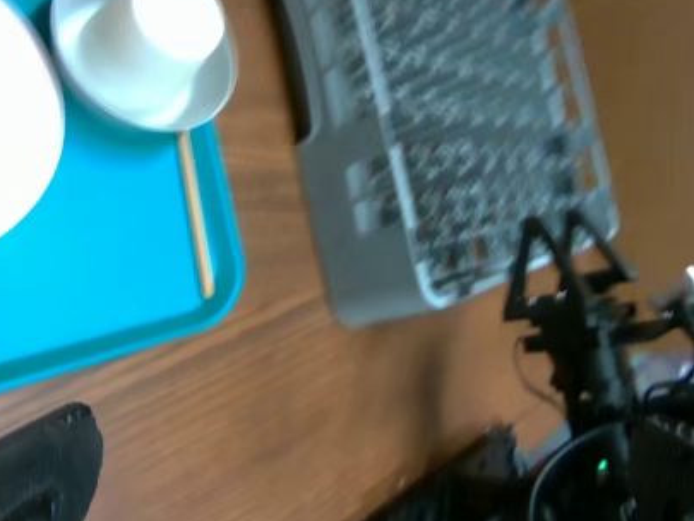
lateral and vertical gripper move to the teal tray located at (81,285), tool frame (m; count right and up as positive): [-0.178, -0.107]
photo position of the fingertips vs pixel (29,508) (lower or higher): higher
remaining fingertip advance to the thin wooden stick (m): 0.284
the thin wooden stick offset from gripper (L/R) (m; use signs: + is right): -0.117
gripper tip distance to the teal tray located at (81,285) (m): 0.306
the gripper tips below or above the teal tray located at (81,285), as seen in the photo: below
